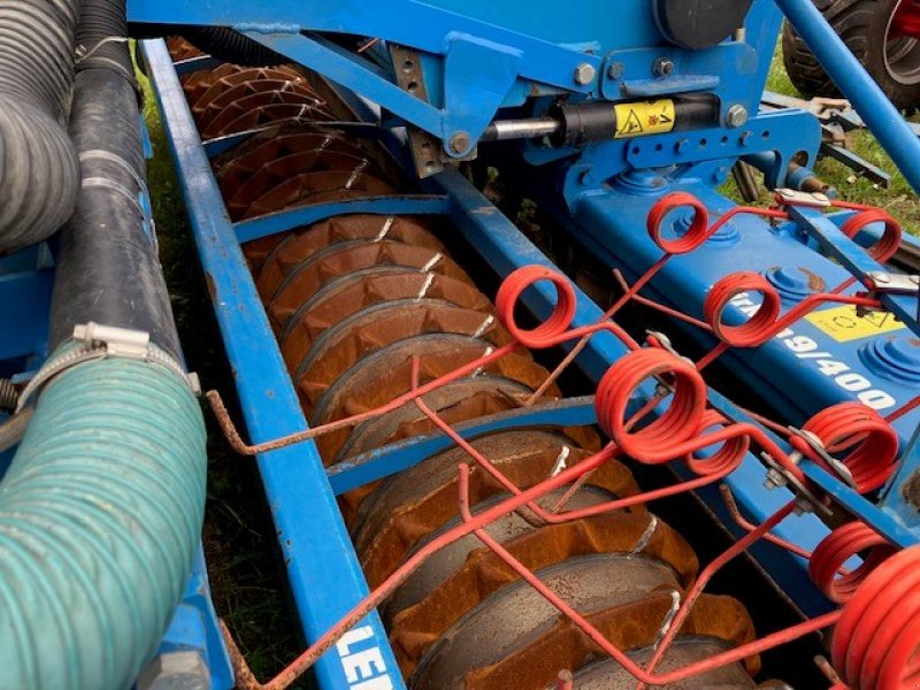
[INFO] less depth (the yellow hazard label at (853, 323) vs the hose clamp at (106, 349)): hose clamp
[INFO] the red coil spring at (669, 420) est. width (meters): 0.10
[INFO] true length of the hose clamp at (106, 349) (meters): 0.13
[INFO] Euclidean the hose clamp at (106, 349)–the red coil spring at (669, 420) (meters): 0.54
